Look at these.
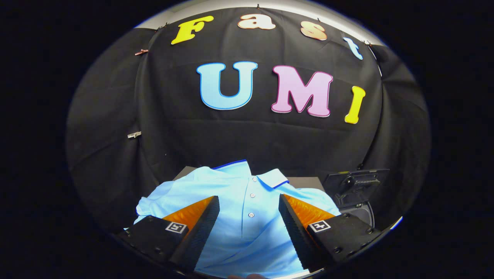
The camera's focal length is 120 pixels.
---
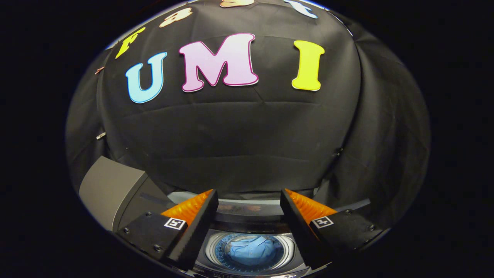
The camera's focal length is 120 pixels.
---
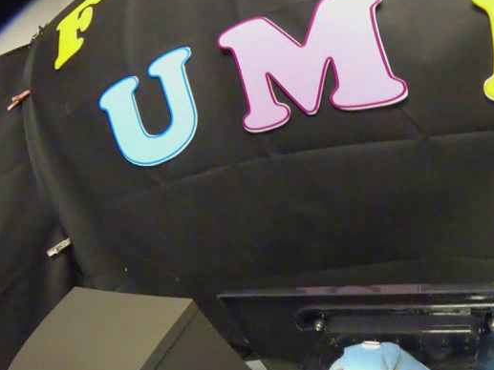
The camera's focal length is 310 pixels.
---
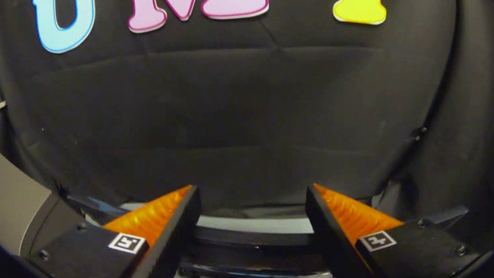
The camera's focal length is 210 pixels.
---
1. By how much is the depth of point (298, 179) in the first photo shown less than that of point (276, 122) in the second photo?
32.9 centimeters
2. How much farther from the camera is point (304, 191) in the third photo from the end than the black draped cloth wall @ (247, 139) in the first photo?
33.0 centimeters
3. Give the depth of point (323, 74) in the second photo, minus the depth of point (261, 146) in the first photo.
-29.7 centimeters
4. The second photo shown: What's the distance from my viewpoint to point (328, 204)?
78.2 centimeters
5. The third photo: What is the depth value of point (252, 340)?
31.5 centimeters
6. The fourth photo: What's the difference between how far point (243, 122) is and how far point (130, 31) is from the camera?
18.9 centimeters
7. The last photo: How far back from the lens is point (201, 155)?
72.0 centimeters
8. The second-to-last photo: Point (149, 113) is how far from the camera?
79.6 centimeters
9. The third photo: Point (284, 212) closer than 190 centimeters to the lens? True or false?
true
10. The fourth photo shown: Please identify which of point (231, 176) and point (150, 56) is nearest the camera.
point (150, 56)
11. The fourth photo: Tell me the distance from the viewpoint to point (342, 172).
78.3 centimeters
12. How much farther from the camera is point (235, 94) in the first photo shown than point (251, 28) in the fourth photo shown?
18.9 centimeters
